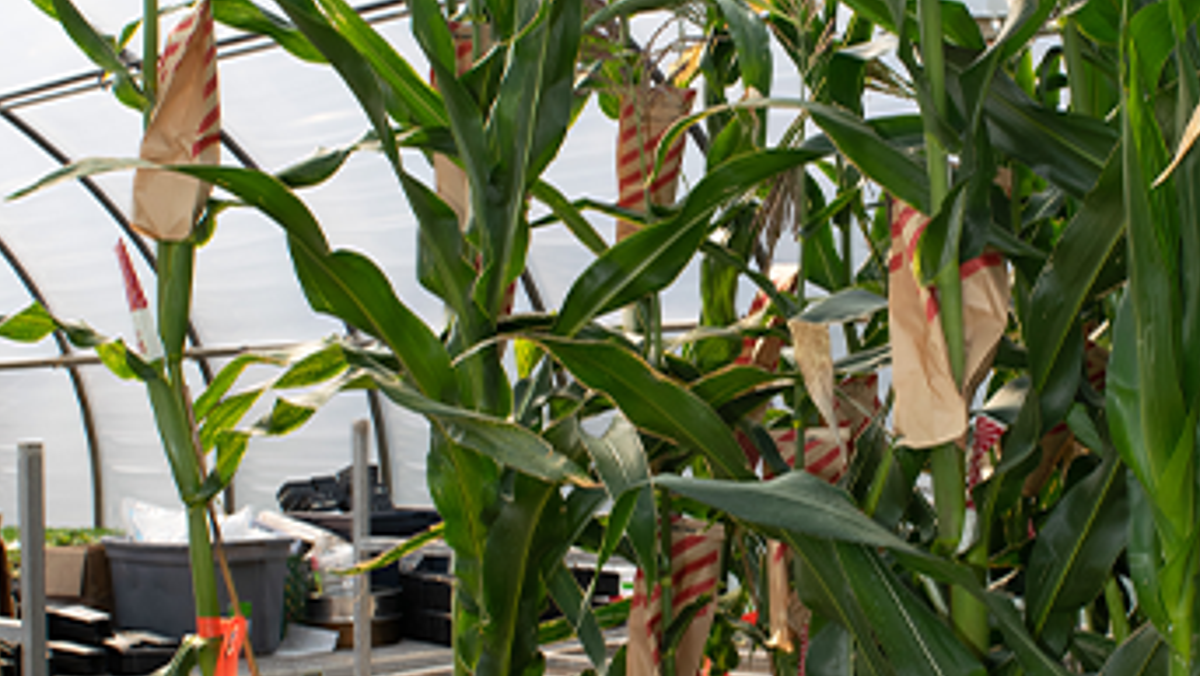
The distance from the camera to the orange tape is 2.61 m.
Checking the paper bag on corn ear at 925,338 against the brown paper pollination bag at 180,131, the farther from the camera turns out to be the brown paper pollination bag.
